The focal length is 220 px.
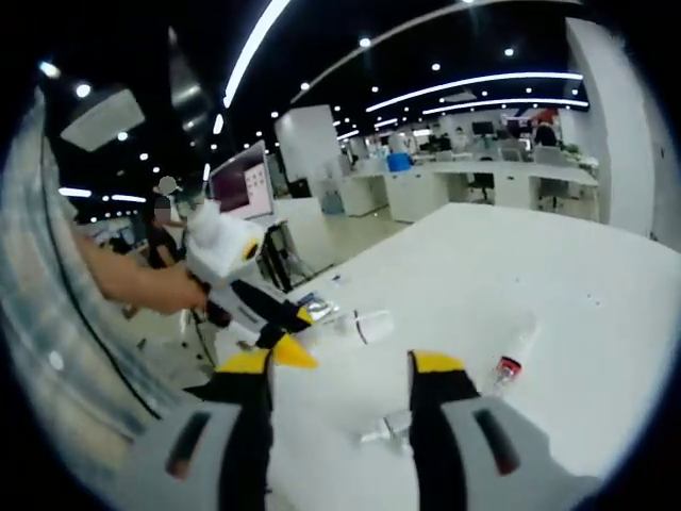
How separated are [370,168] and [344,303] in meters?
3.249

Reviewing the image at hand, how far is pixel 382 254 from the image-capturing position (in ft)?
2.237

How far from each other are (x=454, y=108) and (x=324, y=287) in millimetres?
6054

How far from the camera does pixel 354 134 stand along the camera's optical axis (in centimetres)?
494.5

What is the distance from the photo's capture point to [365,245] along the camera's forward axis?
2645 mm

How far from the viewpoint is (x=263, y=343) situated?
0.653 feet

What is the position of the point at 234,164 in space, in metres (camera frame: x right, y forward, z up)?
(-0.351, 0.634, 0.295)

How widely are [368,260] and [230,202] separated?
508 millimetres

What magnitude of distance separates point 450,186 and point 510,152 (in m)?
1.686

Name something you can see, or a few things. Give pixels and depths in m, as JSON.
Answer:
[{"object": "red cap", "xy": [509, 360], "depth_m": 0.209}, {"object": "silver-capped bottle", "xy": [387, 429], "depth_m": 0.196}, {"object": "white tube", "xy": [367, 326], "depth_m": 0.212}]

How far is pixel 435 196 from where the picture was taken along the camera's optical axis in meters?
2.464

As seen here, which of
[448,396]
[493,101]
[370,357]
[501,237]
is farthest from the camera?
[493,101]

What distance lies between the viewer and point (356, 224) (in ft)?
11.533

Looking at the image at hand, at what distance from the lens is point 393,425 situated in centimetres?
19.9

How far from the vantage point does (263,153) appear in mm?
567

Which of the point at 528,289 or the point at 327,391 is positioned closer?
the point at 327,391

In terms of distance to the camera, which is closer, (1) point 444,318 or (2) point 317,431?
(2) point 317,431

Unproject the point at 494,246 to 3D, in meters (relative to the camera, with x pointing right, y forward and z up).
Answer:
(0.449, 0.541, 0.022)
